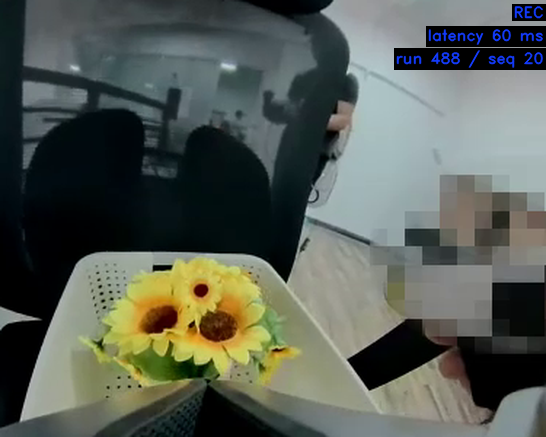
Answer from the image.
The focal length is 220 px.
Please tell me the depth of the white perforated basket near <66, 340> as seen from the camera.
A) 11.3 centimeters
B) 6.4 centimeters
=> A)
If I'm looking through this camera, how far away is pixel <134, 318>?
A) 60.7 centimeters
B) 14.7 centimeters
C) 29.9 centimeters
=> B)
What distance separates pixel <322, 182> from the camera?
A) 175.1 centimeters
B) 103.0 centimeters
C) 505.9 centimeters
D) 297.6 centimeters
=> A)
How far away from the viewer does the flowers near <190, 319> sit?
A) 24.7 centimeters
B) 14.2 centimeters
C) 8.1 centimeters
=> B)
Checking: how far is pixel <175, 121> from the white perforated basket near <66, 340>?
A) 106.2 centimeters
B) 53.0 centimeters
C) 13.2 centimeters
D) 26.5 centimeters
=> D)
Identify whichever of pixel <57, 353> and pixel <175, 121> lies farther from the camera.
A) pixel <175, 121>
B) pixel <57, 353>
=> A)
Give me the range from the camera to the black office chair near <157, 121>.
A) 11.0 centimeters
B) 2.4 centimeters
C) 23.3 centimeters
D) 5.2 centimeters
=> C)
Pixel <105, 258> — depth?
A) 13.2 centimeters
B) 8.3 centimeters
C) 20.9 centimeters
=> C)
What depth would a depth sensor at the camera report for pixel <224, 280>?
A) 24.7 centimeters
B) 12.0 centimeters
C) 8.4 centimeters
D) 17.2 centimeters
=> D)
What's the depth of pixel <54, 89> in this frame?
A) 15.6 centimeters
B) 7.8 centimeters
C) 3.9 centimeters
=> A)
